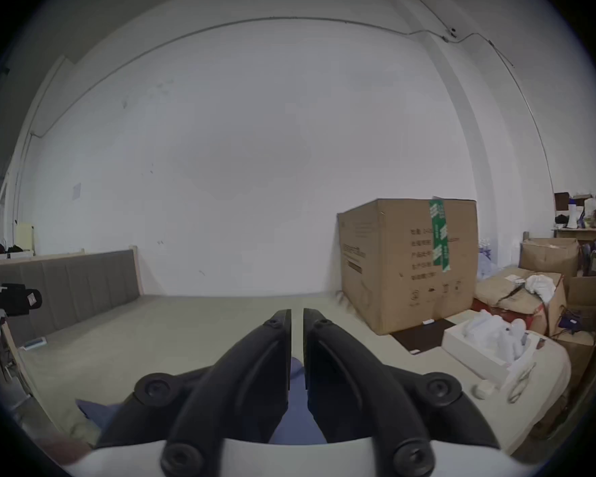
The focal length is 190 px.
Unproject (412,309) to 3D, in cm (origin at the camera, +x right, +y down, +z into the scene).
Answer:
(43.6, 27.1, 61.4)

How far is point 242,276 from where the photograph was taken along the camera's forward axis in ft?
3.942

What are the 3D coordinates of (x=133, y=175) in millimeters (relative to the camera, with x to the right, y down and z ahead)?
(-1355, -505, 1131)

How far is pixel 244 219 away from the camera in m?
1.193

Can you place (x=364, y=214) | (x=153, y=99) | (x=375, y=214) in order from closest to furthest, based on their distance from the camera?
(x=375, y=214) → (x=364, y=214) → (x=153, y=99)

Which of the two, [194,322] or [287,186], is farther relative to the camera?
[287,186]

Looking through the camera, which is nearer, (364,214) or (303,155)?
(364,214)

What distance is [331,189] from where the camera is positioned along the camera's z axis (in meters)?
1.211

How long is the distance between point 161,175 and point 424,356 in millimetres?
1787

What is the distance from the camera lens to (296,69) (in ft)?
3.841

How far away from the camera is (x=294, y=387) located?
39.1 centimetres

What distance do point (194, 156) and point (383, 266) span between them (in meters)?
1.354

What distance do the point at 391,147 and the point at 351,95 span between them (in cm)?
52.2

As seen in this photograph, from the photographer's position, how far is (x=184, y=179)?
116.1 centimetres

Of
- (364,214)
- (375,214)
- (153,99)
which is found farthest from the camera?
(153,99)

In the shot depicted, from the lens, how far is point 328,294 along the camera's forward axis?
1.142 metres

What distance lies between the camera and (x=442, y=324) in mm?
571

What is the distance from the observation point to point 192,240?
46.41 inches

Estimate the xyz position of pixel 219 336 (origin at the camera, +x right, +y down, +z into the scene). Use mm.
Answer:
(-313, 394, 667)

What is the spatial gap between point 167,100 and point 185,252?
53.21 inches

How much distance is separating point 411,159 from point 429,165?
192 millimetres

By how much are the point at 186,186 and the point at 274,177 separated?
0.629 meters
